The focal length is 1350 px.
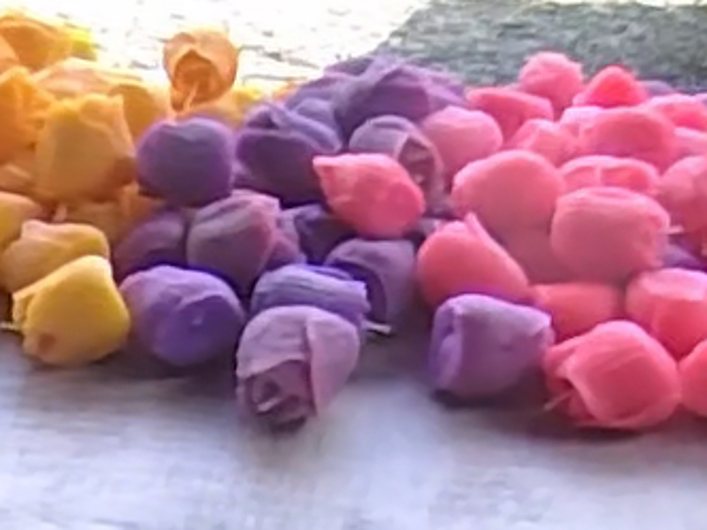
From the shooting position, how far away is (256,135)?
22.63 inches

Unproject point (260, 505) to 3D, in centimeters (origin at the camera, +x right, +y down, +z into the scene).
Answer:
(-2.9, 7.4, 42.6)

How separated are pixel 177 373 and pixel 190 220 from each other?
0.070 m

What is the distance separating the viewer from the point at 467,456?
1.510 feet

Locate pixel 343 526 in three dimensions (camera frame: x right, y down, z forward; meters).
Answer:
(-0.003, 0.079, 0.416)

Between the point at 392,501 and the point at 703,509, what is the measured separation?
10.0 cm

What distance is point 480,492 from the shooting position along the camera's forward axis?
0.437m

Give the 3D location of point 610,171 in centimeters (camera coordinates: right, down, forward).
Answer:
(10.6, -3.9, 55.3)

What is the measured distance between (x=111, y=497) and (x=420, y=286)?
0.154 m

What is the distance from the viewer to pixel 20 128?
0.592 metres

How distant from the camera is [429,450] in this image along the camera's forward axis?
461 millimetres

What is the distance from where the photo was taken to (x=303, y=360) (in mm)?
459

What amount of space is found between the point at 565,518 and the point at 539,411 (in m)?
0.059

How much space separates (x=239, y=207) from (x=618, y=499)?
18.2 cm

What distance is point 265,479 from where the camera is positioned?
43.8 centimetres

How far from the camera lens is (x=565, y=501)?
437mm

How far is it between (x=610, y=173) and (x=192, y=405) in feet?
0.645

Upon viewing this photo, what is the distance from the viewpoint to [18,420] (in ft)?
1.522
